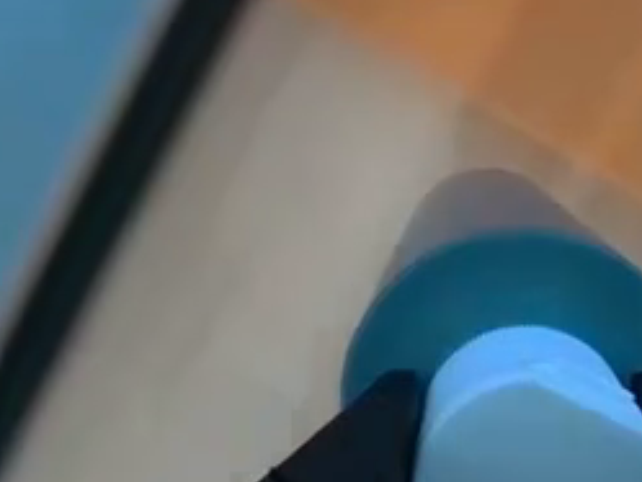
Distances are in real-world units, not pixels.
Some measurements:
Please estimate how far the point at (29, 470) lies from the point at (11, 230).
101.5cm
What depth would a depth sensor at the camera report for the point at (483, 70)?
That's 32.5cm.
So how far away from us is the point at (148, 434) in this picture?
Depth: 36.3cm.
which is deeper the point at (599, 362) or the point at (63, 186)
The point at (63, 186), it's more distant.
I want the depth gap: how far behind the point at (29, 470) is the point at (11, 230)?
The point at (11, 230) is farther by 95.3cm.
